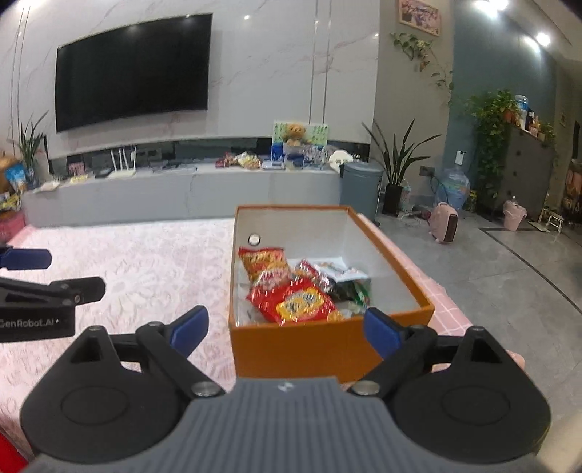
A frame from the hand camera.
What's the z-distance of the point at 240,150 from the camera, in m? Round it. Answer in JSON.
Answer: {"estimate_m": 1.8}
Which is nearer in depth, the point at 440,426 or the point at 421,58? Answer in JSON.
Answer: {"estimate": "point at 440,426"}
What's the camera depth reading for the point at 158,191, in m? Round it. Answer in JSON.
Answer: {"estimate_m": 1.5}
